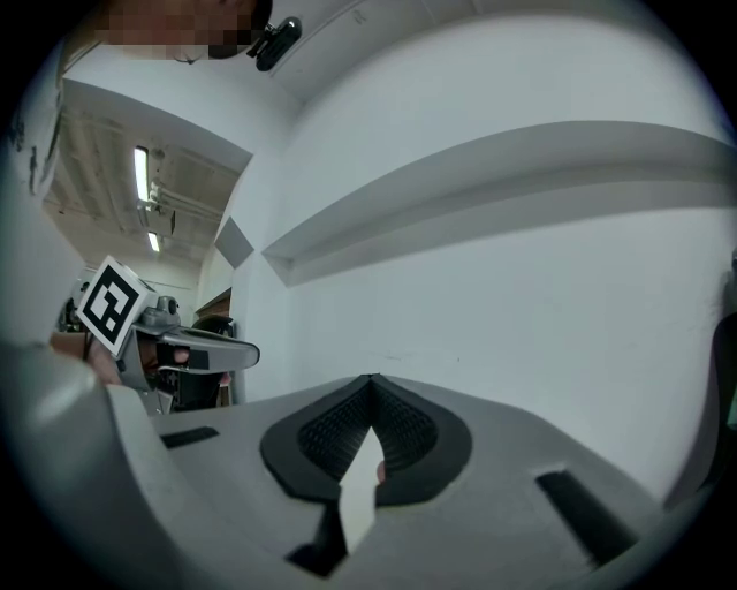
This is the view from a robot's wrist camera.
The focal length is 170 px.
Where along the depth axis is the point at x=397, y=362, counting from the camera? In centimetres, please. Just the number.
45.3

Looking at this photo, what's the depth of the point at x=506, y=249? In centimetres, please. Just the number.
34.2

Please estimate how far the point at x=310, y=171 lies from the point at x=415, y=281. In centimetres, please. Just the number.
60.9

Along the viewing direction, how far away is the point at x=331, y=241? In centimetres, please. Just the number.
69.2

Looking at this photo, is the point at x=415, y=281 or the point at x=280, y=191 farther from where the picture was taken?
point at x=280, y=191

